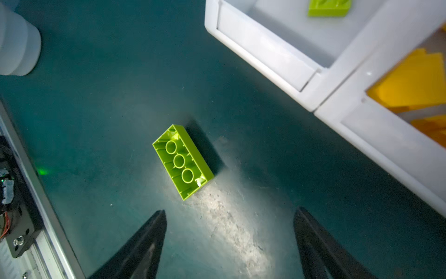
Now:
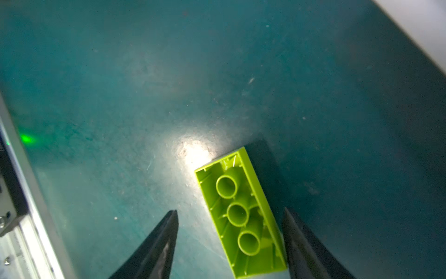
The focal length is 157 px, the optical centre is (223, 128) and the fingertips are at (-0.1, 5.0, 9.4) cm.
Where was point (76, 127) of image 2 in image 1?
[80, 147]
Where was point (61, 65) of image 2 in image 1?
[68, 109]
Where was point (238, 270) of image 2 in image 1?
[183, 193]
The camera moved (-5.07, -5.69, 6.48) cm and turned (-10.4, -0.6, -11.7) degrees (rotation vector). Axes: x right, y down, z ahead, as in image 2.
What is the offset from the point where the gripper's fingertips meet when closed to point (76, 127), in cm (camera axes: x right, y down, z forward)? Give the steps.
Same point in image 1: (80, 147)
Lens distortion: small
With the camera's turn undone = (80, 147) rotated by (10.4, 0.6, 11.7) degrees = (83, 89)
Shift in y = 89 - 127 = -38 px
Pixels from centre = 89 - 128 = -39 px
Depth = (focal length * move down - pixels from centre * move ahead) / shift = (157 * (-5.69) - (-39) * 6.48) / (-38) = (-893.33 - (-252.72)) / (-38) = -640.61 / (-38) = 16.9 cm
Right of the camera: about -16.0 cm
Down from the camera: about 0.0 cm
From the fingertips = (right, down, depth) - fingertips = (-16.0, 0.0, 16.9) - (-0.1, 5.0, 9.4) = (-15.9, -5.0, 7.5) cm
Is that point where the fingertips would close? no
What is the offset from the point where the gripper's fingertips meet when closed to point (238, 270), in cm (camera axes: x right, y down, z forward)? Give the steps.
Same point in image 1: (183, 193)
Lens distortion: small
With the camera's turn undone = (183, 193) rotated by (10.4, 0.6, 11.7) degrees = (178, 153)
Shift in y = 153 - 270 = -117 px
Pixels from centre = 153 - 128 = 25 px
Depth = (focal length * move down - pixels from centre * move ahead) / shift = (157 * (-5.69) - 25 * 6.48) / (-117) = (-893.33 - 162) / (-117) = -1055.33 / (-117) = 9.0 cm
Right of the camera: about 0.9 cm
Down from the camera: about 7.6 cm
From the fingertips = (right, down, depth) - fingertips = (0.9, 7.6, 9.0) - (-0.1, 5.0, 9.4) = (1.0, 2.6, -0.4) cm
Is that point where the fingertips would close? no
